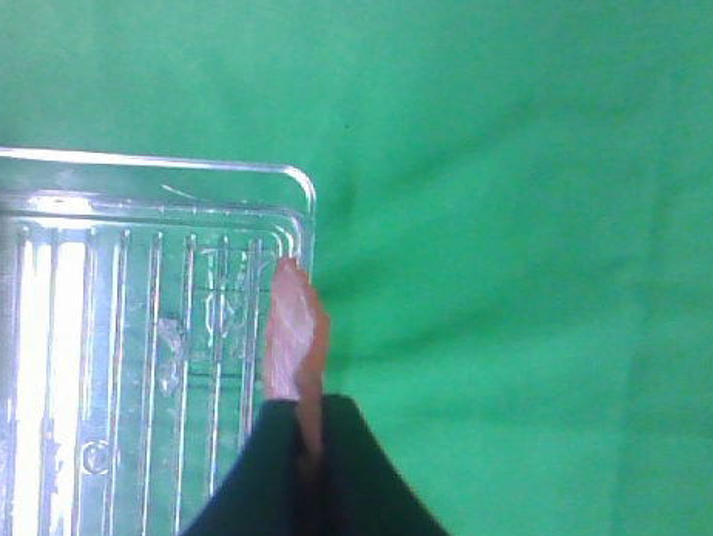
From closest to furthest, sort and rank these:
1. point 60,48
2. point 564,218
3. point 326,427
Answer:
point 326,427
point 60,48
point 564,218

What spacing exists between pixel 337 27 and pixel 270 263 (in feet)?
0.266

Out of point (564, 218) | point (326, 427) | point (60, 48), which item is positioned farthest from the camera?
point (564, 218)

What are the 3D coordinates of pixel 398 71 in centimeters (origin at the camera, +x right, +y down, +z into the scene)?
(1.4, -6.5, 25.7)

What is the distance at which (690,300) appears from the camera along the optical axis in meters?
0.271

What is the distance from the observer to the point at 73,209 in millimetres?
248

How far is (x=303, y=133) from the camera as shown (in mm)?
255

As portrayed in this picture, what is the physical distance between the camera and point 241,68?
0.825 feet

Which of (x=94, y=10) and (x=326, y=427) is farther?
(x=94, y=10)

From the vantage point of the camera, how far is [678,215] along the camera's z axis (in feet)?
0.883

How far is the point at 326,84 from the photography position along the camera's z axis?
10.02 inches

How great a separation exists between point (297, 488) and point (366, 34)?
0.626 feet

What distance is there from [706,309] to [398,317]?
0.341 ft

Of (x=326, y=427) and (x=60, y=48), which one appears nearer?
(x=326, y=427)

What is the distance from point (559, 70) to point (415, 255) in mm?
78

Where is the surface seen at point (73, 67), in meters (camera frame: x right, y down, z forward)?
(-0.092, -0.065, 0.246)

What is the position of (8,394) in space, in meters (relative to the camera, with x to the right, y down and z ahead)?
(-0.115, 0.042, 0.250)

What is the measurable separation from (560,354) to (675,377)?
0.131 ft

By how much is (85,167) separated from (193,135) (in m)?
0.037

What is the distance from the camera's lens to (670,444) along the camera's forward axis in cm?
27.4

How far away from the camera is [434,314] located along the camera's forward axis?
0.263 metres

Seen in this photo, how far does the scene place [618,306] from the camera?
10.59 inches
